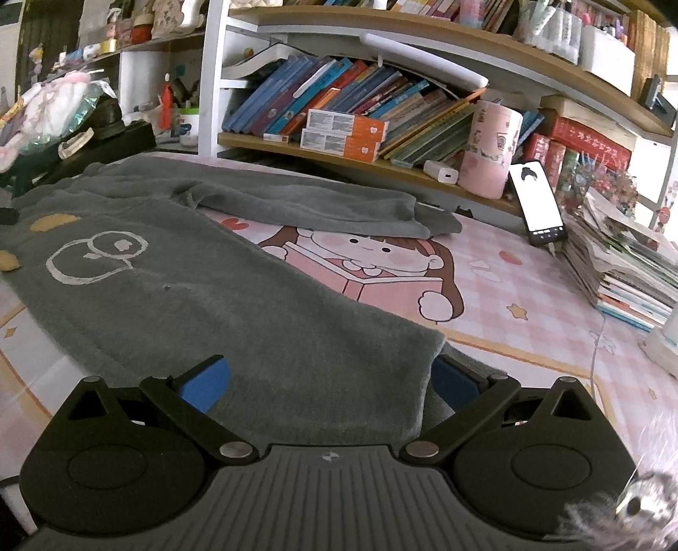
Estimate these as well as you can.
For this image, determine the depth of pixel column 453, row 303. Maybe 10.7 in.
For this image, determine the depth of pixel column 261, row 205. Maybe 13.8 in.
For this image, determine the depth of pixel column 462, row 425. Maybe 2.4 in.
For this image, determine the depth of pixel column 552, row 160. Maybe 19.6 in.
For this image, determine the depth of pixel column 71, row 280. Maybe 8.2 in.
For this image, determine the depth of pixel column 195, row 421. Maybe 2.5 in.
